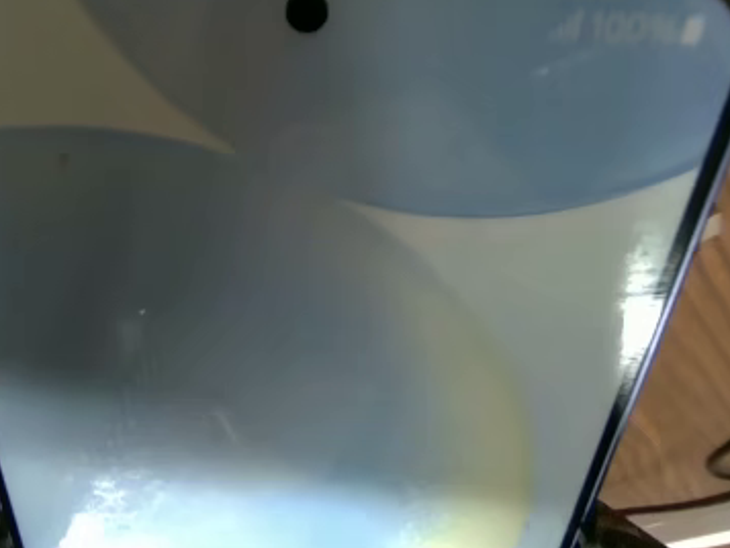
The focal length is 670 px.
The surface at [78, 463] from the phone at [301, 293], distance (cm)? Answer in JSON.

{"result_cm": 3.6}

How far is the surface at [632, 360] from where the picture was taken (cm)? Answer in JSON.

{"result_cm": 7.3}

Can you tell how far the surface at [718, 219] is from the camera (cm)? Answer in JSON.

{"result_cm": 17.5}

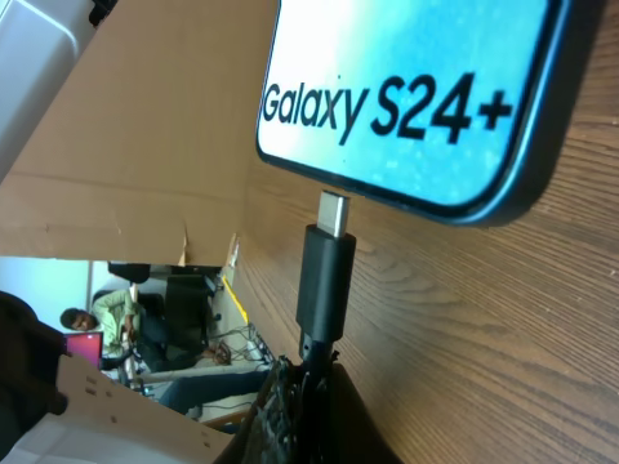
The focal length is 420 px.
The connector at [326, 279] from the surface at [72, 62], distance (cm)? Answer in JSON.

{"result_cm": 17.0}

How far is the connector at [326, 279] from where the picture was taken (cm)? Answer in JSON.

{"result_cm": 8.1}

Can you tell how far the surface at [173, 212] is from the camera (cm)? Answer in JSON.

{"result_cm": 83.5}

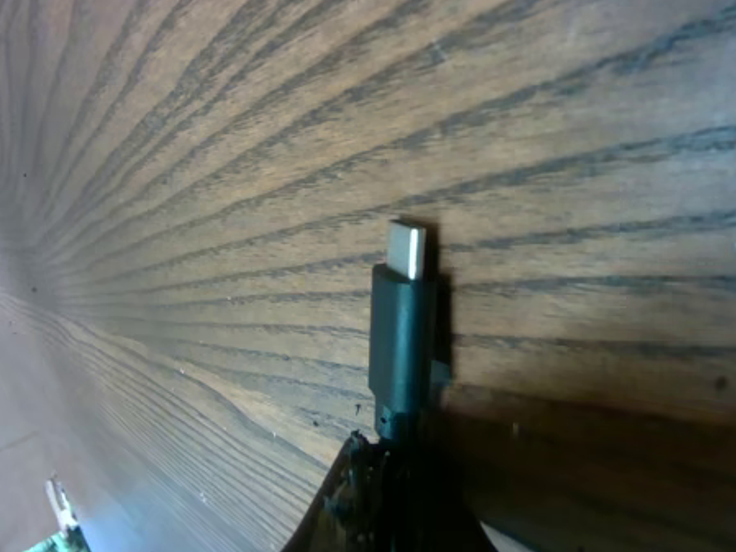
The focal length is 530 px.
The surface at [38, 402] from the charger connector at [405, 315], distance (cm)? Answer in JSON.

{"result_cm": 59.1}

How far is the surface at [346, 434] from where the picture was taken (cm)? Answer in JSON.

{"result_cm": 11.7}

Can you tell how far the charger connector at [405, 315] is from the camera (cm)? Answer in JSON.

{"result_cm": 7.6}

